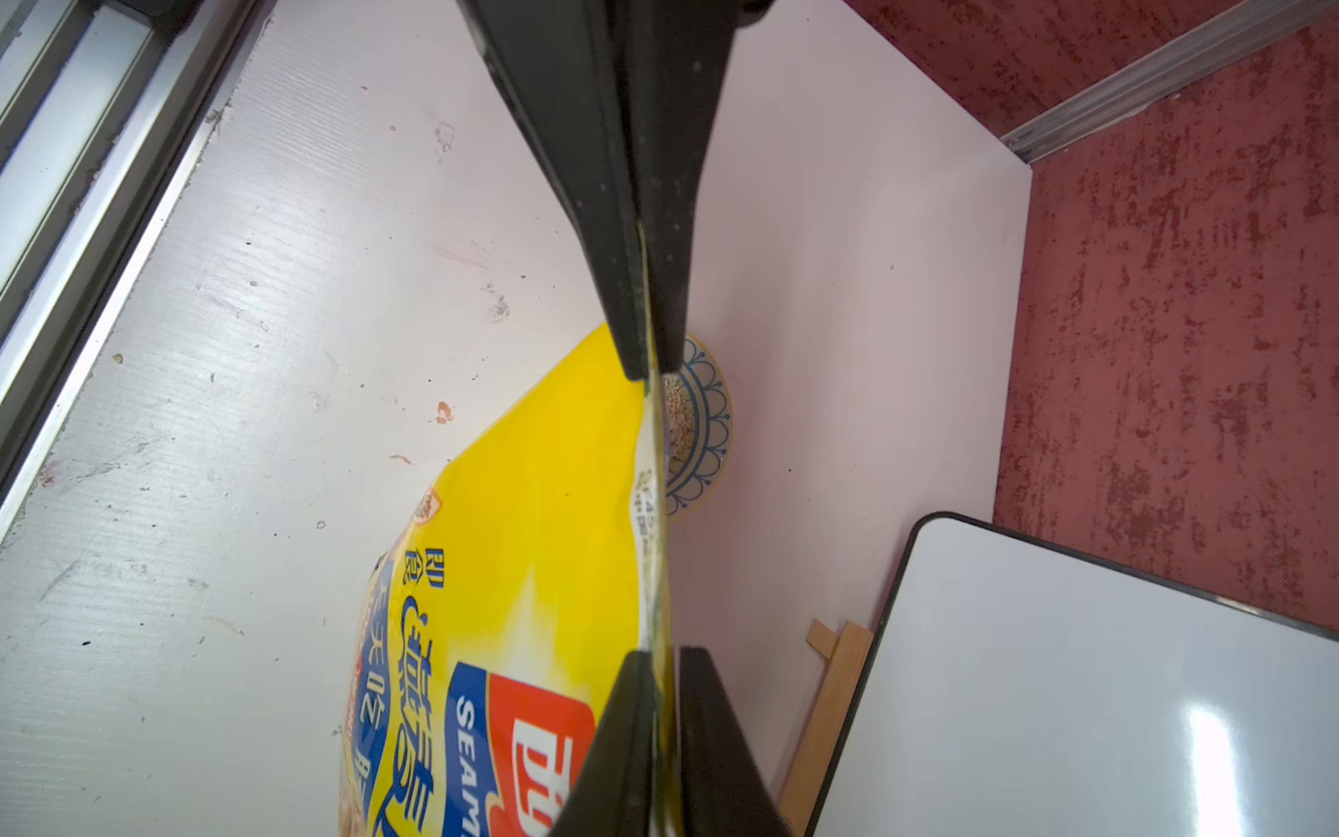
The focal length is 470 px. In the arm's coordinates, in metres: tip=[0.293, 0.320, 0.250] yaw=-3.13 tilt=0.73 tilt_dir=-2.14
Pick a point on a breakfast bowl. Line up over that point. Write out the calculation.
Breakfast bowl: pixel (713, 434)
Going straight down, the gripper lands at: (664, 677)
Error right in the image ~ 0.126 m
Error up in the image ~ 0.064 m
Image right, in the arm's axes = (cos(yaw), sin(yaw)) = (cos(-3.13), sin(-3.13)) = (-1.000, -0.012)
Image up, in the arm's axes = (-sin(yaw), cos(yaw)) = (0.012, -1.000)
Move = error right * image right + error up * image up = 0.126 * (-1.000, -0.012) + 0.064 * (0.012, -1.000) = (-0.125, -0.066) m
New position = tip + move = (0.293, 0.320) + (-0.125, -0.066) = (0.168, 0.254) m
Length of the move = sqrt((-0.125)**2 + (-0.066)**2) = 0.141 m
Lined up already (within 0.02 m)? 0.141 >= 0.02, so no
